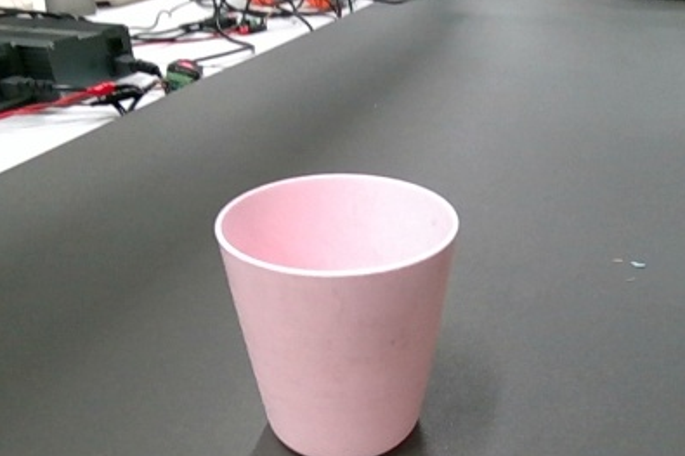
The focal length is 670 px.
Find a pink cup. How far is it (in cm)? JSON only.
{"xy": [359, 347], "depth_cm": 20.0}
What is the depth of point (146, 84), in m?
0.709
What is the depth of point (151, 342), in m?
0.299
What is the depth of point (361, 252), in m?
0.251
